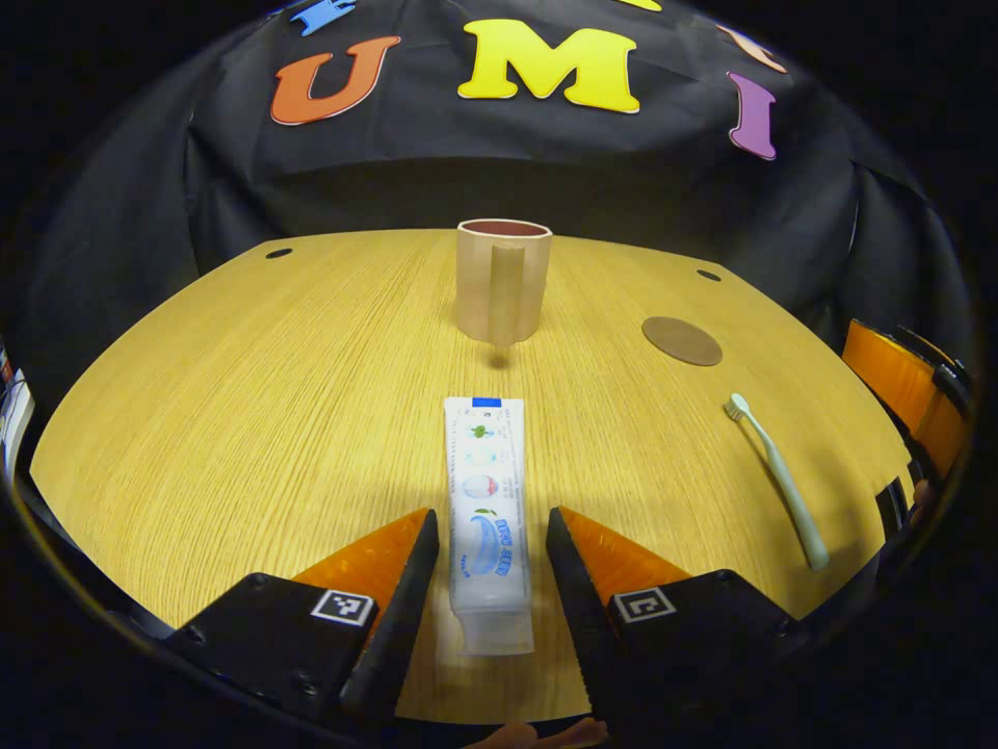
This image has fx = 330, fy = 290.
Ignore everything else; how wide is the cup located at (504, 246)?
~66 mm.
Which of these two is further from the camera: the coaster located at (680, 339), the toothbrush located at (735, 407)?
The coaster.
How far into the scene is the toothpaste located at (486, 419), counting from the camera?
~189 mm.
